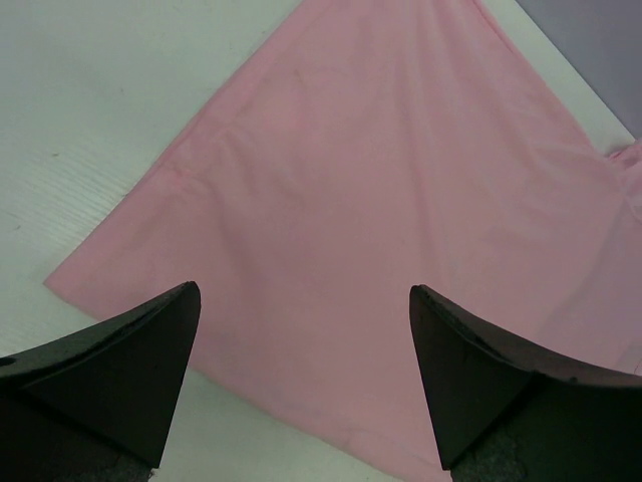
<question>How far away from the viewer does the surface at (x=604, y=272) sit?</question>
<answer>~46.5 centimeters</answer>
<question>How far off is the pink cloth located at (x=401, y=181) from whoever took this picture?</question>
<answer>~34.9 centimeters</answer>
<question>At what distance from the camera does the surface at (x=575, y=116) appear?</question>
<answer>~46.7 centimeters</answer>
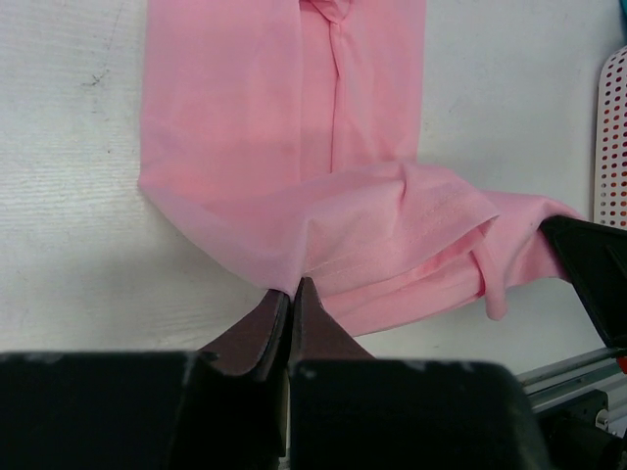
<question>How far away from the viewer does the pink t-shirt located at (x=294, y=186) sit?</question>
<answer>~30.6 centimeters</answer>
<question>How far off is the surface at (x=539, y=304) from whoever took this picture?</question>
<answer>~44.5 centimeters</answer>
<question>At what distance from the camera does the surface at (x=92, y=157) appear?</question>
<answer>~25.2 centimeters</answer>
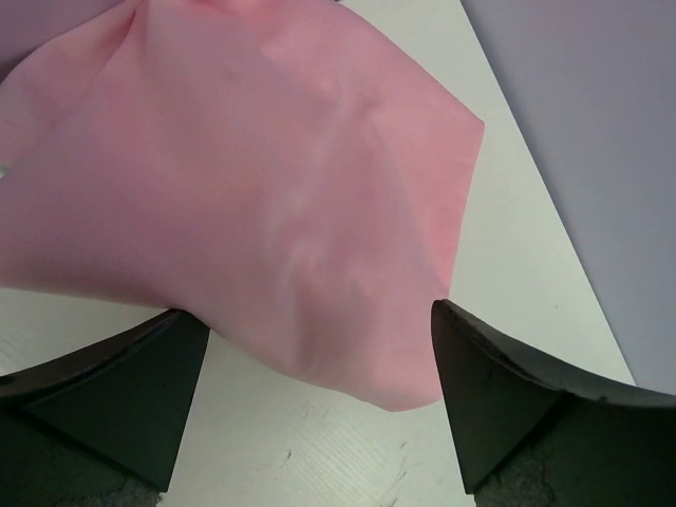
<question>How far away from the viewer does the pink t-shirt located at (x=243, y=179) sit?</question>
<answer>~20.0 centimeters</answer>
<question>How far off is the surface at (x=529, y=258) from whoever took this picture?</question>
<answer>~36.0 centimeters</answer>
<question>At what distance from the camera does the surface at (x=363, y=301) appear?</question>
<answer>~23.8 centimeters</answer>
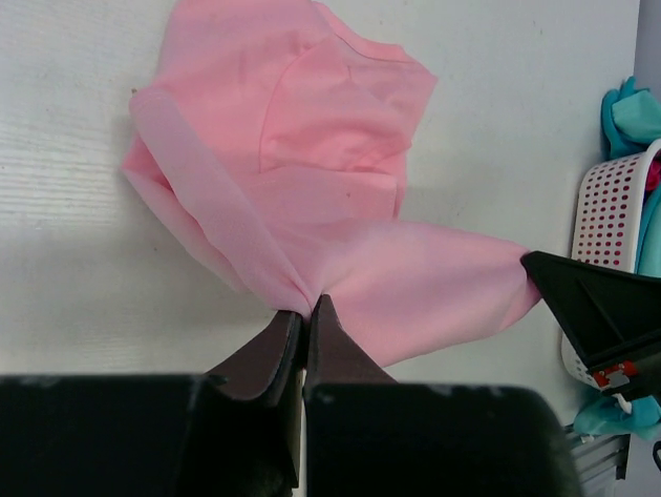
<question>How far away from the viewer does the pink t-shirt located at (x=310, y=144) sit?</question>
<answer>~33.2 centimeters</answer>
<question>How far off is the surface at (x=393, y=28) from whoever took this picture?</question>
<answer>~38.2 centimeters</answer>
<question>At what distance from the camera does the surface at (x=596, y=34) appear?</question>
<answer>~58.2 centimeters</answer>
